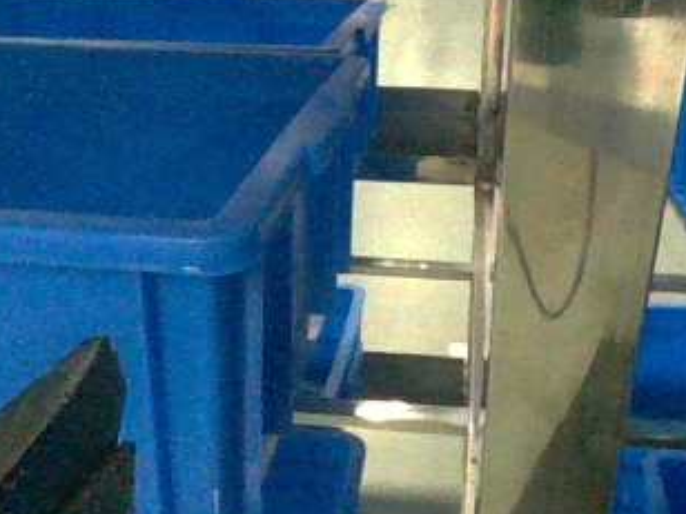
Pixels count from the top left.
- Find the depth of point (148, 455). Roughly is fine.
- 0.38 m
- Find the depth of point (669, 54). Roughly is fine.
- 0.18 m
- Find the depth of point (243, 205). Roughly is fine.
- 0.36 m
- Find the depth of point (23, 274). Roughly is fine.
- 0.35 m
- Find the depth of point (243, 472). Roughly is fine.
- 0.41 m
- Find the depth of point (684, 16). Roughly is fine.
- 0.18 m
